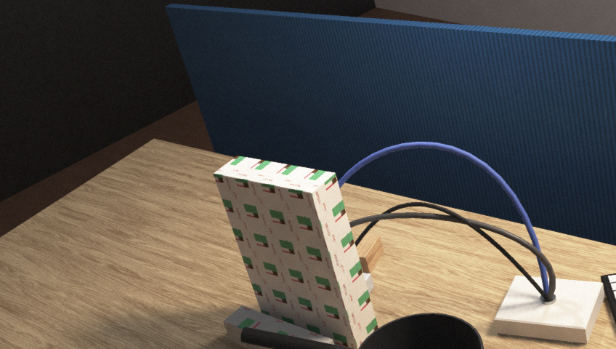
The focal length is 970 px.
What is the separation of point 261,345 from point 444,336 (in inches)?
9.84

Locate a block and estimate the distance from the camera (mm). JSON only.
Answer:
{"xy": [370, 251], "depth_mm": 1602}

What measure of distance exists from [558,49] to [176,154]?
956mm

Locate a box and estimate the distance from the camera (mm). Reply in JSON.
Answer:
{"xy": [298, 247], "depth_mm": 1388}

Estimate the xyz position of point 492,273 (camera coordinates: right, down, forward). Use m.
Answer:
(0.288, 0.155, 1.519)

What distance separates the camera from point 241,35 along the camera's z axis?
84.38 inches

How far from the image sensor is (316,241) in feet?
4.434

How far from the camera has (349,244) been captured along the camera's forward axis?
1.380 m

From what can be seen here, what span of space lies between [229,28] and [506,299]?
1.015 m

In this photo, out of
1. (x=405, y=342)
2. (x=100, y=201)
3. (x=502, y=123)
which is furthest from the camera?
(x=100, y=201)

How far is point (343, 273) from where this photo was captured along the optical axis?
137.9cm

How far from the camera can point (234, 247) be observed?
5.860ft

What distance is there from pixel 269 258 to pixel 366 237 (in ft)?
0.799

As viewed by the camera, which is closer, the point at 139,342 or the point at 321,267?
the point at 321,267

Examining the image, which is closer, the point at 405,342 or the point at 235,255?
the point at 405,342

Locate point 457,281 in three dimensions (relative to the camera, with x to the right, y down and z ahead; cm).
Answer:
(23.5, 16.7, 152.6)

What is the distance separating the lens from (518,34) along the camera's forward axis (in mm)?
1623

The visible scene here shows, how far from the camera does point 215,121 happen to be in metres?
2.394

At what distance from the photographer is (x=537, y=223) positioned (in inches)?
71.65
